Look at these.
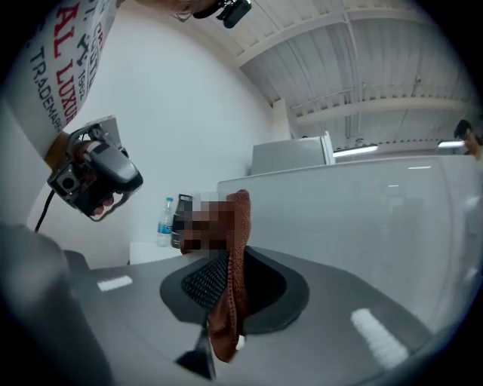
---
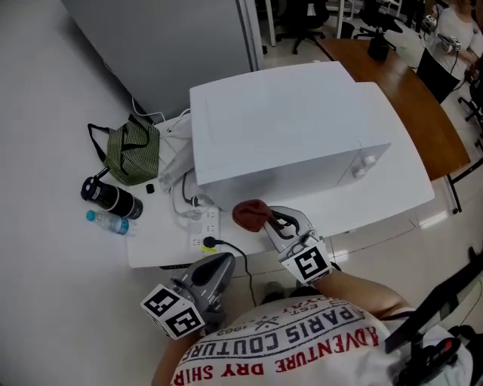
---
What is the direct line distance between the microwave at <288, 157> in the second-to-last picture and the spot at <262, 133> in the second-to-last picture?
72.4 centimeters.
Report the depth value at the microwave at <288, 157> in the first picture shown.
71.1 centimeters.
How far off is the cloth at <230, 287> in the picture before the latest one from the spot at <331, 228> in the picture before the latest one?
11.5 centimeters.
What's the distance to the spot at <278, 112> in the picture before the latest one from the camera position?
157.3 centimeters.
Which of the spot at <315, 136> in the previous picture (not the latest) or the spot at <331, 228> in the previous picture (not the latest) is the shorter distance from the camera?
The spot at <331, 228> in the previous picture (not the latest).
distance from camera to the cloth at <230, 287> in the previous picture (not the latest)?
8.3 centimeters.
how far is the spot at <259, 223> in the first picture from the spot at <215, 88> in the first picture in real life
113.9 centimeters.
